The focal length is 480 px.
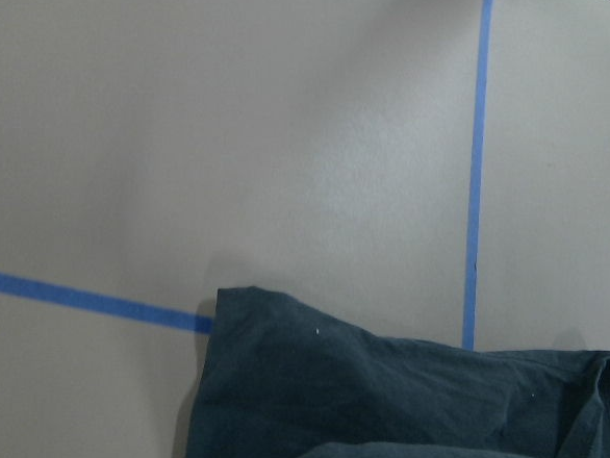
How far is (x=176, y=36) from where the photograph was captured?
12.62 inches

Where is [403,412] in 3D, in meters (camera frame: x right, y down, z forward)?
(0.060, 0.112, 0.293)

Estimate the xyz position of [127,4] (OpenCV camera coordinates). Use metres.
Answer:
(-0.114, -0.145, 0.314)

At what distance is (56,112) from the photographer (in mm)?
282

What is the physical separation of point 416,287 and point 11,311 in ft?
0.807

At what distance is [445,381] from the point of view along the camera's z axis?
0.310m

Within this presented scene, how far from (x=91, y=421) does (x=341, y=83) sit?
10.64 inches

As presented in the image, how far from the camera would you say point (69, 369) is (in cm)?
25.2

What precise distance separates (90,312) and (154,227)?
59mm

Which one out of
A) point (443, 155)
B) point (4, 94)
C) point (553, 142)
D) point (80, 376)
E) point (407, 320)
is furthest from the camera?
point (553, 142)

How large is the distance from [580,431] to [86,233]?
0.352m

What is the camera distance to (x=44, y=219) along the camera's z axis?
0.266 metres

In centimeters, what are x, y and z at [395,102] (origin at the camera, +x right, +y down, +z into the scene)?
(6.8, -9.6, 36.9)

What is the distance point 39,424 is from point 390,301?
0.709 feet

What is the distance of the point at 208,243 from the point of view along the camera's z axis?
11.56 inches

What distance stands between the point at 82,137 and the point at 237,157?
0.301 feet

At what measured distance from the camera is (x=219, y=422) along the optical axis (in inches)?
10.40

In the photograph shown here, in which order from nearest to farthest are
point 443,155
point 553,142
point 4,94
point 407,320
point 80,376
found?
point 80,376 → point 4,94 → point 407,320 → point 443,155 → point 553,142

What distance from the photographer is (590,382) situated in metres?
0.348

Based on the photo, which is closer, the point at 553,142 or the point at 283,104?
the point at 283,104

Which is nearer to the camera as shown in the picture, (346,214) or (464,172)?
(346,214)

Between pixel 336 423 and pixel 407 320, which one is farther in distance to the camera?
pixel 407 320

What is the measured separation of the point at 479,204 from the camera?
373mm
